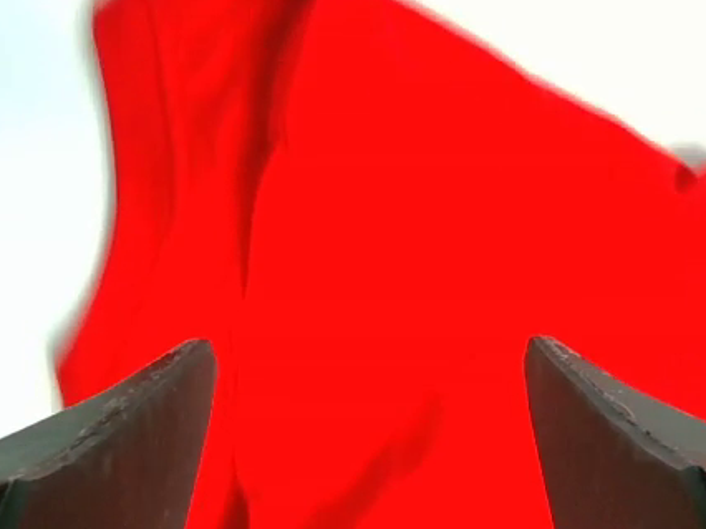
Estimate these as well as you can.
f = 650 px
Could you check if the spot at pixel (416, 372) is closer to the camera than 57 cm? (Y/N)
Y

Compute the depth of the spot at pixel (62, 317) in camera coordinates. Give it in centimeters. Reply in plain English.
The estimated depth of the spot at pixel (62, 317) from the camera is 23.0 cm.

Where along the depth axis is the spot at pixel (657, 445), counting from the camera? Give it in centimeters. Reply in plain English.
From where the picture was taken, the spot at pixel (657, 445) is about 8.4 cm away.

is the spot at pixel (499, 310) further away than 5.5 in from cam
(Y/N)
Y

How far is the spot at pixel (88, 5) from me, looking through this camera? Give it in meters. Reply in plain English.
In this image, the depth of the spot at pixel (88, 5) is roughly 0.222 m.

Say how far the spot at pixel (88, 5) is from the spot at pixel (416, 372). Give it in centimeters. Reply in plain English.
The vector from the spot at pixel (88, 5) to the spot at pixel (416, 372) has a length of 20.4 cm.

